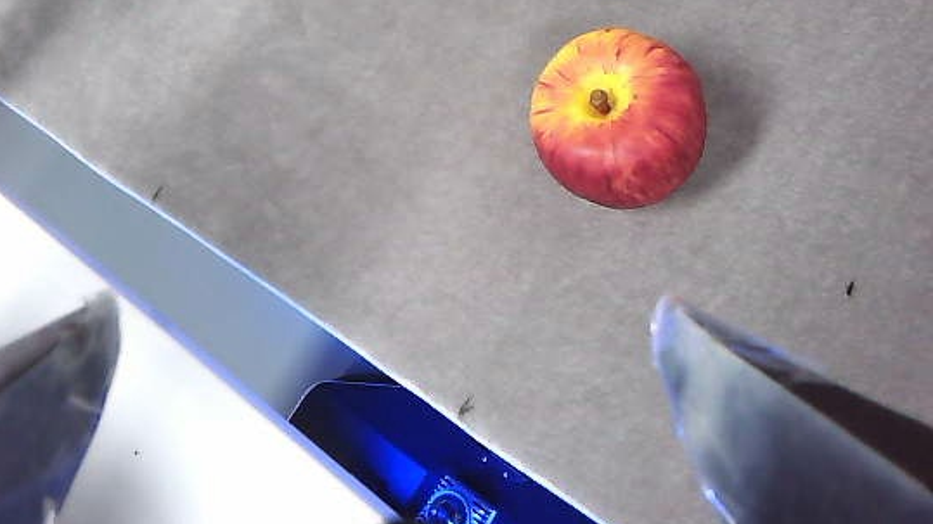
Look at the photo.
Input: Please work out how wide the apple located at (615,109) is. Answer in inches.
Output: I'd say 2.7 inches.
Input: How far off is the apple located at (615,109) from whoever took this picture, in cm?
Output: The camera is 30.7 centimetres from the apple located at (615,109).
